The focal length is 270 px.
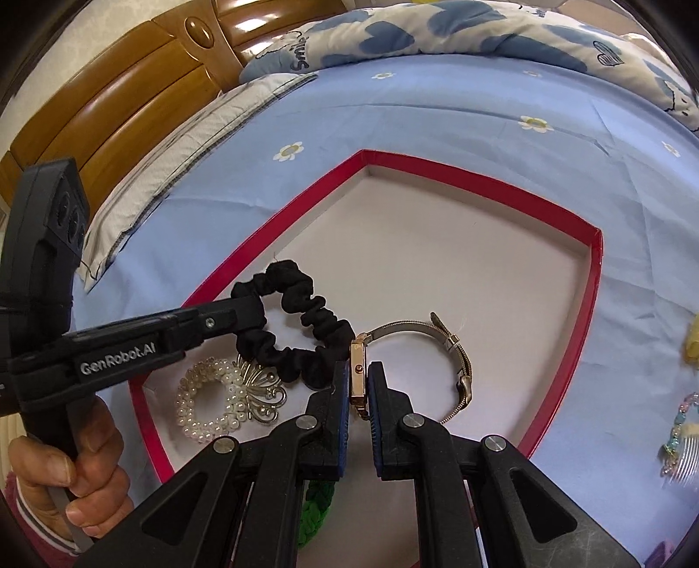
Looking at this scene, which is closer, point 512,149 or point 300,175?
point 512,149

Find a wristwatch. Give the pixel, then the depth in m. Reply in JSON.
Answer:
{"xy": [359, 381], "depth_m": 0.115}

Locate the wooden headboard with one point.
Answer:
(109, 101)

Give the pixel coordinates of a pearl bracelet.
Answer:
(204, 402)

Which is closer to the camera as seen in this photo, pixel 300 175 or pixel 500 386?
pixel 500 386

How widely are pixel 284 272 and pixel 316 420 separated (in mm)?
101

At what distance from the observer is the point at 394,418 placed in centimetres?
8.4

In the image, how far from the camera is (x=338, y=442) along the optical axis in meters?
0.07

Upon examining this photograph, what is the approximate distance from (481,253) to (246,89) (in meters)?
0.69

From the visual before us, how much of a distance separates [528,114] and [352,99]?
28.1 cm

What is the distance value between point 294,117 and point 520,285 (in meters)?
0.45

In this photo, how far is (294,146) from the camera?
0.32 meters

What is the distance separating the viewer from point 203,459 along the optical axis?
56mm

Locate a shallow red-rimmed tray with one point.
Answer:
(593, 278)

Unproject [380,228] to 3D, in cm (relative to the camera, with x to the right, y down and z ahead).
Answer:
(1.9, -5.3, 19.4)

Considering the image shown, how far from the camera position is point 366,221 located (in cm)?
20.3

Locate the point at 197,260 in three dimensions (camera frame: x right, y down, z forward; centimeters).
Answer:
(-16.3, -4.1, 24.2)

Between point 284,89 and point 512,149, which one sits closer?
point 512,149

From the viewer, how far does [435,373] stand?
0.13 metres

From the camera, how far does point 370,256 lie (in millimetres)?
183

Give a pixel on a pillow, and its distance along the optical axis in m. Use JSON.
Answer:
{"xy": [174, 165], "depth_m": 0.407}

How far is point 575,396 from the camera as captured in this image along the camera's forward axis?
0.10m

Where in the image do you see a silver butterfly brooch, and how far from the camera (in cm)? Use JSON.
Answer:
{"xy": [262, 389], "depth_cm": 14.3}
